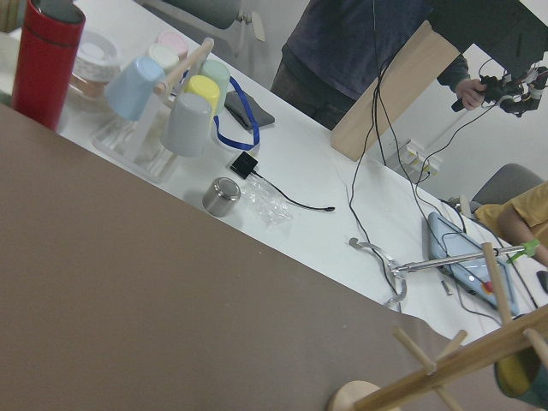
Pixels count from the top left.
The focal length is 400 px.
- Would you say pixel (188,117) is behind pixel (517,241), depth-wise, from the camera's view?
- No.
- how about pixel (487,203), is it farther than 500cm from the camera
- No.
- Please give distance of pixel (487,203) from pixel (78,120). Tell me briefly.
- roughly 185.5cm
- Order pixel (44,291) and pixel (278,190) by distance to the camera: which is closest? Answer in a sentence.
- That's pixel (44,291).
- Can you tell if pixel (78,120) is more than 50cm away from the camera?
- Yes.
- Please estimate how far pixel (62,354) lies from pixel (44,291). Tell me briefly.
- 6.6cm or so.
